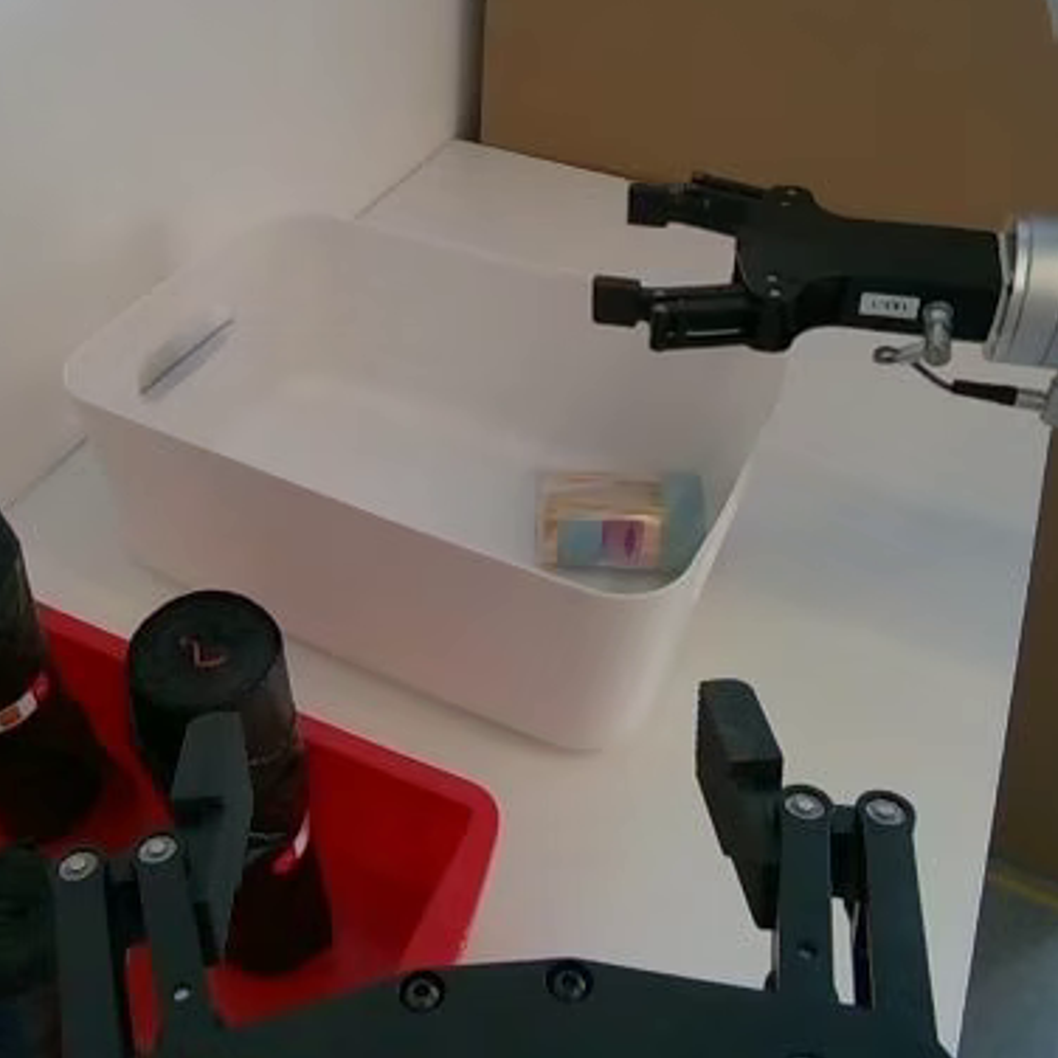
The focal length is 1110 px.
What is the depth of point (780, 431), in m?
0.655
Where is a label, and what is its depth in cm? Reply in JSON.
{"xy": [876, 302], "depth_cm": 41.6}
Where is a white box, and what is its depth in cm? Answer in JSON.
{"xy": [330, 412], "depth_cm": 66.3}
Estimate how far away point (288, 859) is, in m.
0.359
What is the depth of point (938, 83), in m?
0.764
